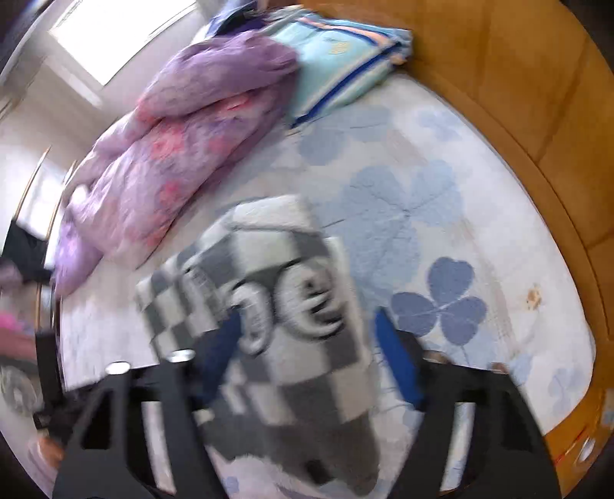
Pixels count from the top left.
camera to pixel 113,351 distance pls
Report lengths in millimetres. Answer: 523 millimetres
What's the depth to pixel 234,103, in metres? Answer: 0.430 metres
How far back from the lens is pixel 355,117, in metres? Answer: 0.434 metres
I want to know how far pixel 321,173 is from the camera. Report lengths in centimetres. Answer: 42.9 centimetres
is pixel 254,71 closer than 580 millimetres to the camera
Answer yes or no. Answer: Yes
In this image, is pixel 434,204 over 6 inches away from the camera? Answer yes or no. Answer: Yes
